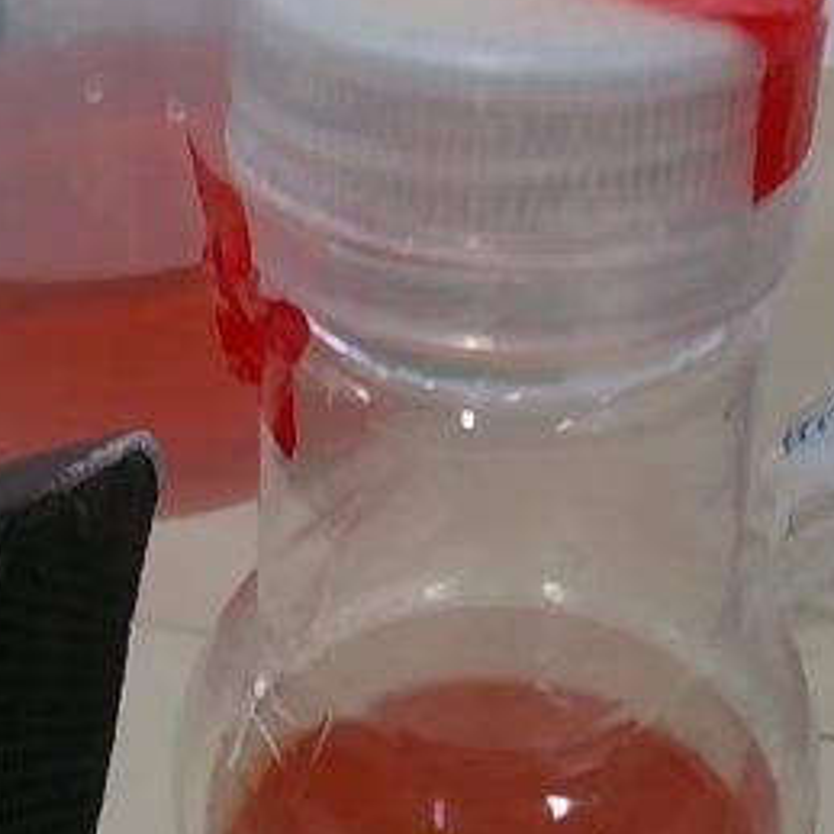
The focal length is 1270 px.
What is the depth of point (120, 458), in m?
0.096
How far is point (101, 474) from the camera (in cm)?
9.0
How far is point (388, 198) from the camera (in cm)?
6.8
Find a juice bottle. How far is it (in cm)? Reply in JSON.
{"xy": [497, 764], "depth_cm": 10.6}
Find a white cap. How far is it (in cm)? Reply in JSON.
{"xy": [487, 152], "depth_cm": 6.4}
